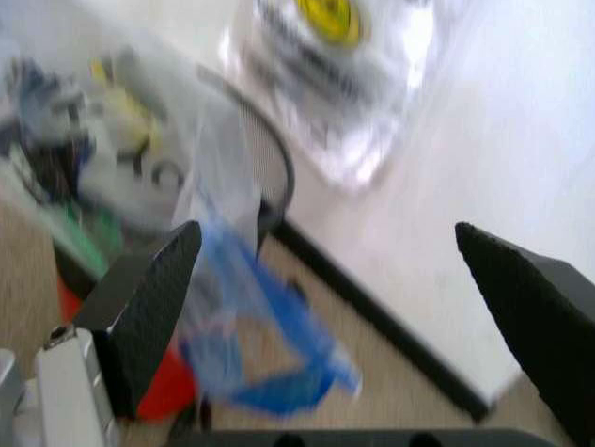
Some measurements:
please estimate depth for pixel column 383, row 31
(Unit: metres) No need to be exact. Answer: About 0.46 metres.
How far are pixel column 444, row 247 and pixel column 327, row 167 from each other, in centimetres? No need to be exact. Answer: About 22 centimetres.
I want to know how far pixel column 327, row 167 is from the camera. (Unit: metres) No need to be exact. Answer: About 0.53 metres.
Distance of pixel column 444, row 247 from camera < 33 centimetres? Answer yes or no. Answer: No.
